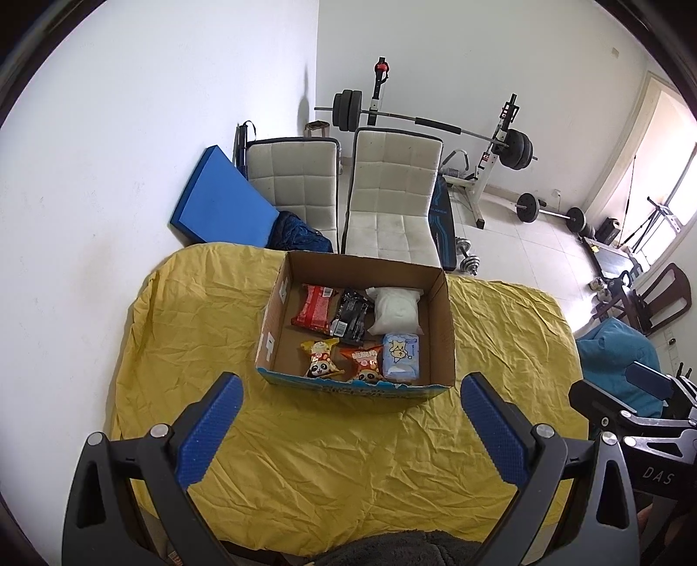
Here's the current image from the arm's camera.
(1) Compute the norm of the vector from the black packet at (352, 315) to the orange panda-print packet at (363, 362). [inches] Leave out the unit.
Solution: 4.5
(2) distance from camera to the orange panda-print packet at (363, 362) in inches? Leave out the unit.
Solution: 18.4
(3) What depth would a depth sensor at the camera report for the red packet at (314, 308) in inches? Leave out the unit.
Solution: 20.9
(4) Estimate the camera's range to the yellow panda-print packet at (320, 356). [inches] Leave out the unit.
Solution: 18.7
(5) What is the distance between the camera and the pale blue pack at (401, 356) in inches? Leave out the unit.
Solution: 19.5
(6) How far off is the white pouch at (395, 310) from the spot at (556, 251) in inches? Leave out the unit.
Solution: 91.2
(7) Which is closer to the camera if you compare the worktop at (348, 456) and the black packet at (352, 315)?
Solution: worktop
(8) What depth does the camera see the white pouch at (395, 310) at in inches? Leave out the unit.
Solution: 20.5
